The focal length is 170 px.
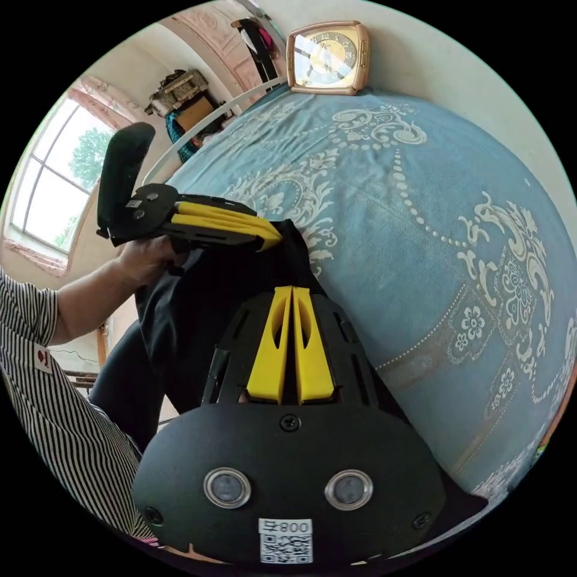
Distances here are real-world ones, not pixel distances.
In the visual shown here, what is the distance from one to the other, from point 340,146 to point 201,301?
410 millimetres

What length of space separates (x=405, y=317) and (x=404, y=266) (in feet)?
0.209

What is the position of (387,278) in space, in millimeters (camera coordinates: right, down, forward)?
(119, -18, 190)

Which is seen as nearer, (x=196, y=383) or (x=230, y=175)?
(x=196, y=383)

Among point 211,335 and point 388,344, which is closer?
point 388,344

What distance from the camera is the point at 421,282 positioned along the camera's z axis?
0.172 m

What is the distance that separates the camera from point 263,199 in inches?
11.63

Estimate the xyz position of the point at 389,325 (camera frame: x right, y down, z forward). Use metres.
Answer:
(0.115, 0.038, 0.177)

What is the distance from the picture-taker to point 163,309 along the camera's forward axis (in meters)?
0.292

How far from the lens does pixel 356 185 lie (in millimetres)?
234

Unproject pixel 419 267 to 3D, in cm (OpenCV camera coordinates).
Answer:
(16.4, -3.3, 17.7)

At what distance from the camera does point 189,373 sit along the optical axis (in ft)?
0.764

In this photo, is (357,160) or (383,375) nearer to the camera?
(383,375)

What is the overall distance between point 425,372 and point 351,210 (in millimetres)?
242

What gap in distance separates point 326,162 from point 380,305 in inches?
11.22

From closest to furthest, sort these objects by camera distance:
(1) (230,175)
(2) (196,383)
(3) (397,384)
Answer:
(3) (397,384)
(2) (196,383)
(1) (230,175)

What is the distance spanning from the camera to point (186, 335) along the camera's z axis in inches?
9.97

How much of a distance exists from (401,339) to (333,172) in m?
0.293

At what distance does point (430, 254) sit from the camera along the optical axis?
0.568 ft

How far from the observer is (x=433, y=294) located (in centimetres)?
16.3

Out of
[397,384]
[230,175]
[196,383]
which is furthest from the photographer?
[230,175]

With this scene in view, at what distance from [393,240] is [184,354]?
0.370 m

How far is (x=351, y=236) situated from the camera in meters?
0.218
